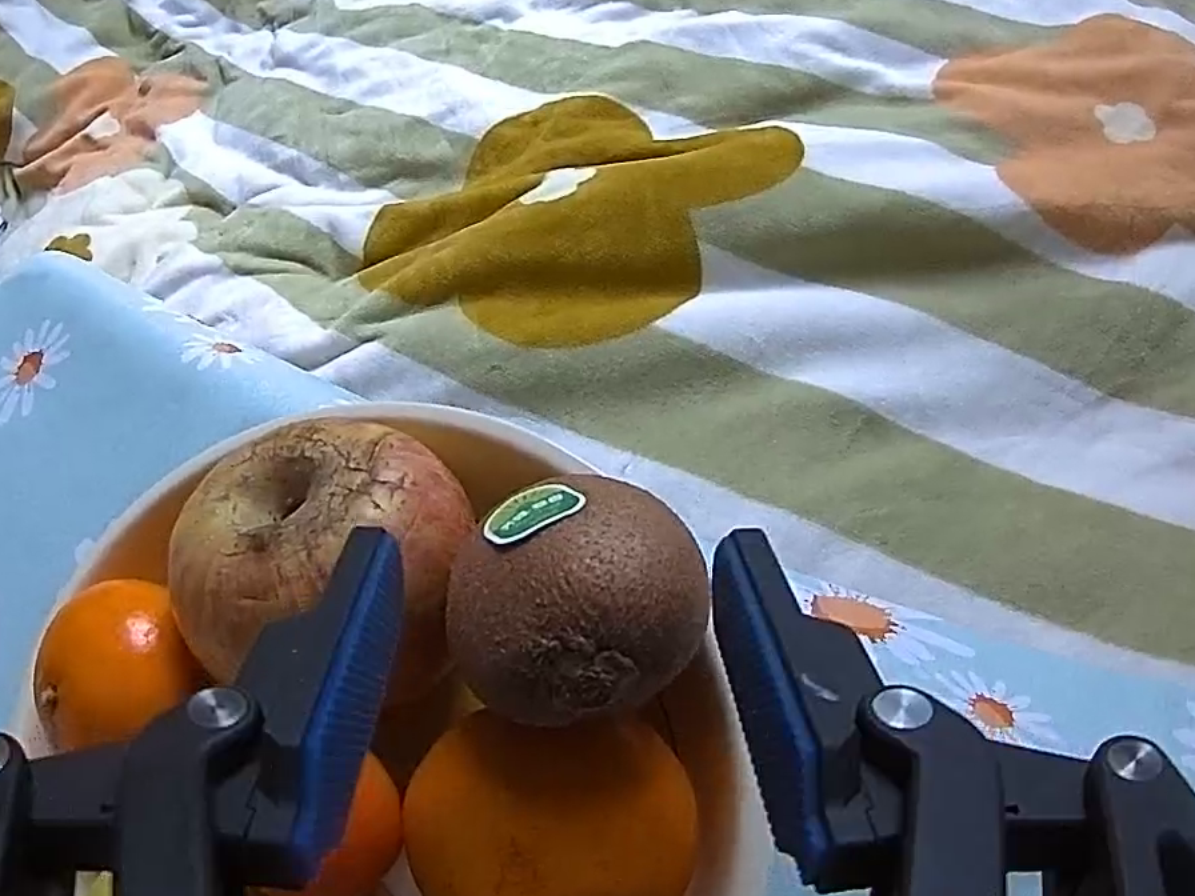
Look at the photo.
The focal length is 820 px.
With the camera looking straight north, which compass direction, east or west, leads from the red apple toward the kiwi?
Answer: east
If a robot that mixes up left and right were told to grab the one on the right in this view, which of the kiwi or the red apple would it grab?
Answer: the red apple
